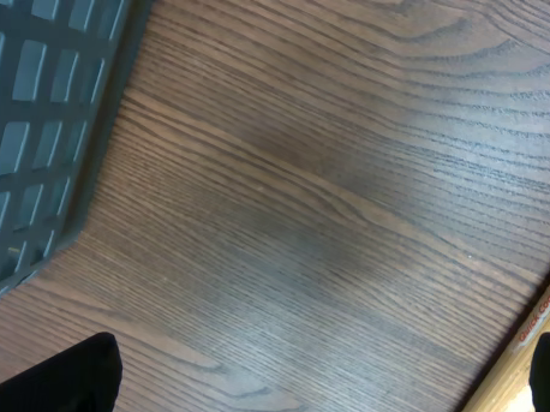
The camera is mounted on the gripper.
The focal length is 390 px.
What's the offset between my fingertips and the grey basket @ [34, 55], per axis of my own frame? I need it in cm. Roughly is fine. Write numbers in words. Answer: Left: twelve centimetres, up: six centimetres, forward: eleven centimetres.
